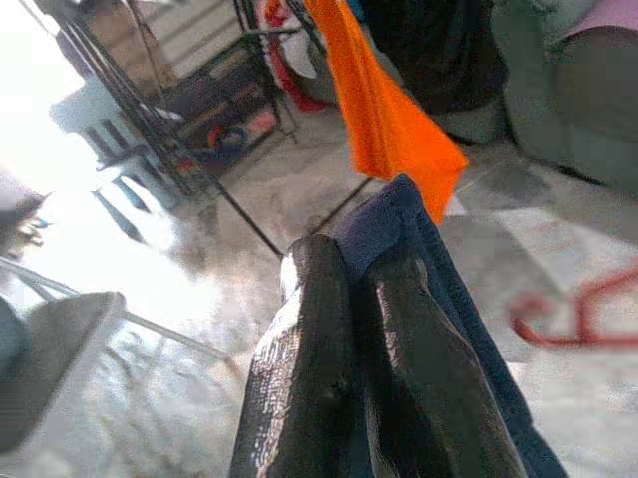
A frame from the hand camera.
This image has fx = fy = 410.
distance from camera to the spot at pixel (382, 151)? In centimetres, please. 84.7 cm
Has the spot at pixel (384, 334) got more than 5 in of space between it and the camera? no
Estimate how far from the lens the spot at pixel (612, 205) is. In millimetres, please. 951 mm
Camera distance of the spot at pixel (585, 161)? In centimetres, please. 93.7 cm
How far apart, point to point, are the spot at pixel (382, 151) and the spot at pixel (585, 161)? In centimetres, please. 49.7 cm
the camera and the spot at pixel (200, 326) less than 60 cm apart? no
